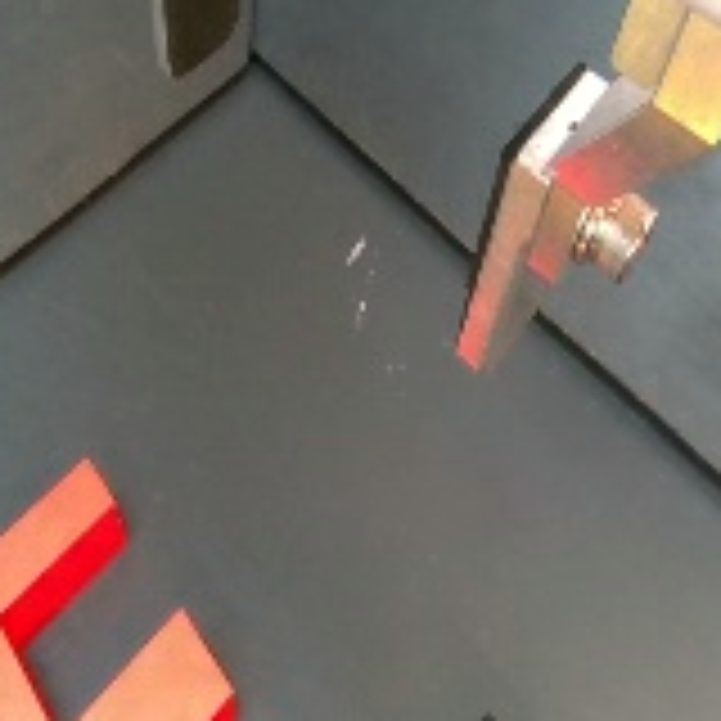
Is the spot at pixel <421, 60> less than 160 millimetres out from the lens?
nope
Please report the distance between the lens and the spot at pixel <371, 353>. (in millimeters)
351
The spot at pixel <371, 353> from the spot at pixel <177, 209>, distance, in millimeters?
124
